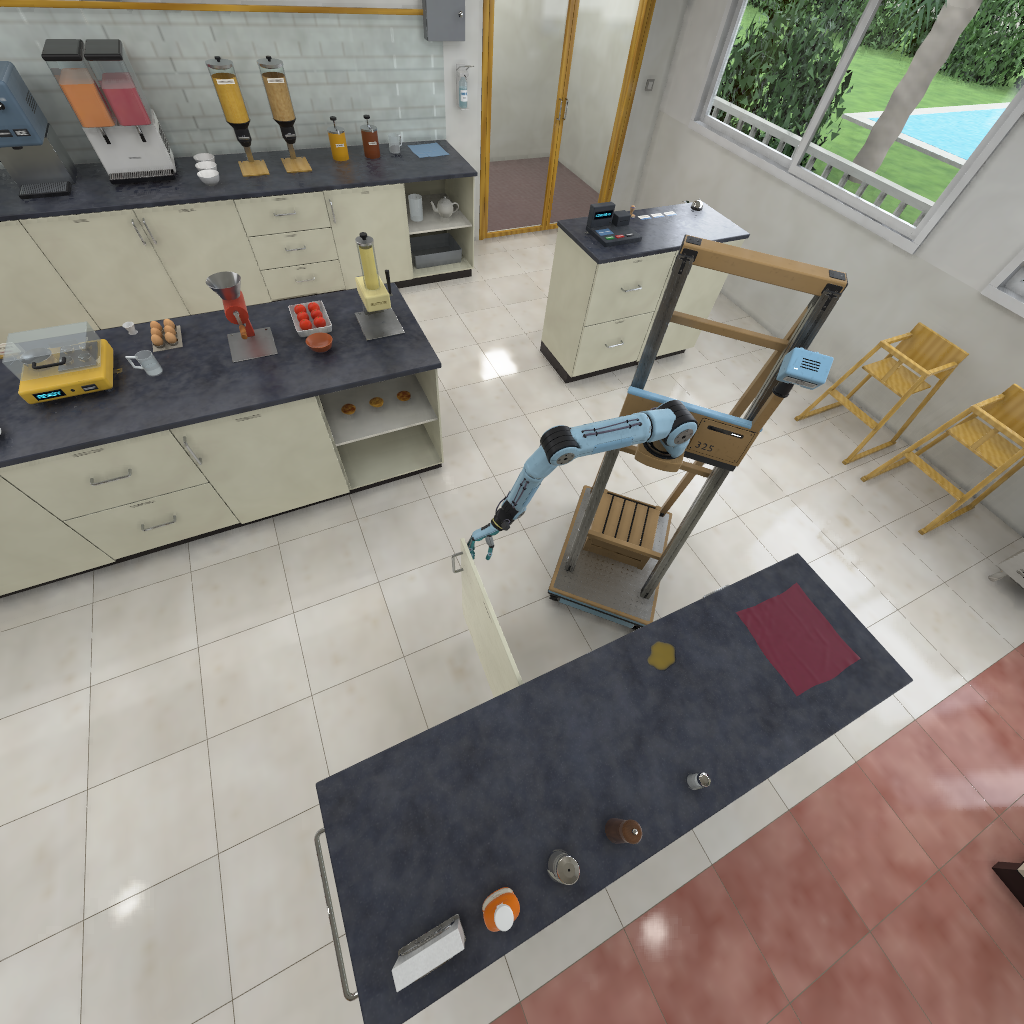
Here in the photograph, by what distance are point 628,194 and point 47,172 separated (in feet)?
16.58

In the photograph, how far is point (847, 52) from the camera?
3.08 m

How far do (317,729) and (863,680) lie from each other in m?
2.17

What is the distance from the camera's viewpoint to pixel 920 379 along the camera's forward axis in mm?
2810

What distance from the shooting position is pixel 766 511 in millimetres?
2993

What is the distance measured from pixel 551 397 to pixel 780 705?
2588mm

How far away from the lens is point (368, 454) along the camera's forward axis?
285.8 centimetres

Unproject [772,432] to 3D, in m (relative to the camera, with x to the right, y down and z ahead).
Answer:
(1.989, -0.607, 3.436)

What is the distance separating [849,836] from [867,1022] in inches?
23.00

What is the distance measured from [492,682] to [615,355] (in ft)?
8.54

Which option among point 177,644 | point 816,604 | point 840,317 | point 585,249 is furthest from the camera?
point 840,317

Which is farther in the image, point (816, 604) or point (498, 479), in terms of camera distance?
point (498, 479)

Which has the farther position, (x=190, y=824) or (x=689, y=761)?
(x=190, y=824)

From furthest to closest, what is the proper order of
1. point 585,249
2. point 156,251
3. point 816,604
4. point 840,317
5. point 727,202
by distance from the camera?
point 727,202 → point 840,317 → point 156,251 → point 585,249 → point 816,604

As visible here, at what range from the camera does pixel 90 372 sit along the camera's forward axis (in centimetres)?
189.6

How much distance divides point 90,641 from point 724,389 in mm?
4394

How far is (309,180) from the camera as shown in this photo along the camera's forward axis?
328.0cm

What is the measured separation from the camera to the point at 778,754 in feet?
4.39

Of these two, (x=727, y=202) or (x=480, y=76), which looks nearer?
(x=480, y=76)

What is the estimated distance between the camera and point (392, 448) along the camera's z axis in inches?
114.26

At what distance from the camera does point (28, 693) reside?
6.726 ft

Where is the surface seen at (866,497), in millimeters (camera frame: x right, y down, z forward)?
(2469, -101, 3134)

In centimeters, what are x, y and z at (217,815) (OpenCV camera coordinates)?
(-121.3, 125.0, 185.4)
